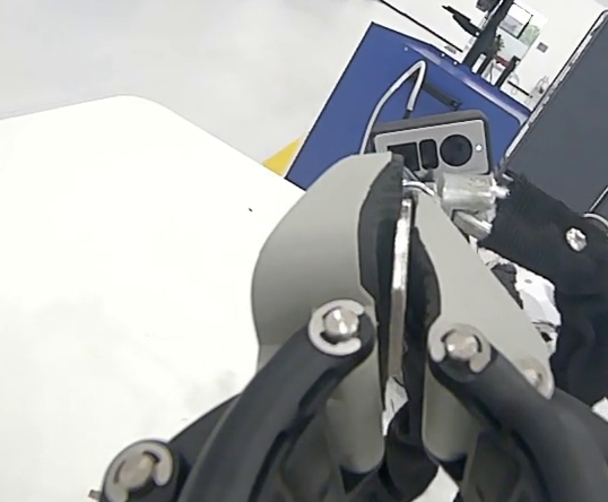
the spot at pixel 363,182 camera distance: 122 millimetres
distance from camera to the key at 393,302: 115 millimetres
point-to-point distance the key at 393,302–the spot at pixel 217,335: 368 millimetres
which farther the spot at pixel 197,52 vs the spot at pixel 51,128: the spot at pixel 197,52
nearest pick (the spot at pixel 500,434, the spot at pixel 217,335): the spot at pixel 500,434
